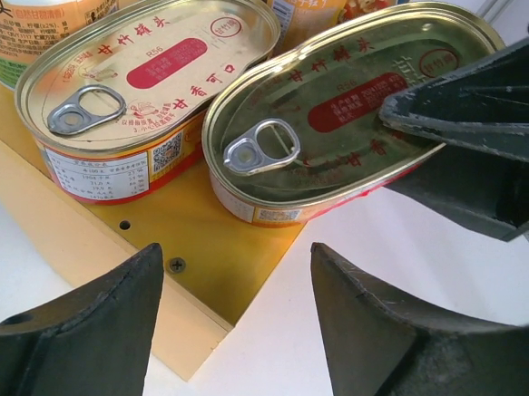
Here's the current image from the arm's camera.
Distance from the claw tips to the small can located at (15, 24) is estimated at 14.0 cm.
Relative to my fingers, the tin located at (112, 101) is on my left.
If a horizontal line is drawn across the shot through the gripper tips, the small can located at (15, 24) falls above it.
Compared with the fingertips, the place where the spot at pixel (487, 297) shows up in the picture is lower.
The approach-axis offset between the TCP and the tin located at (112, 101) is 5.2 cm.
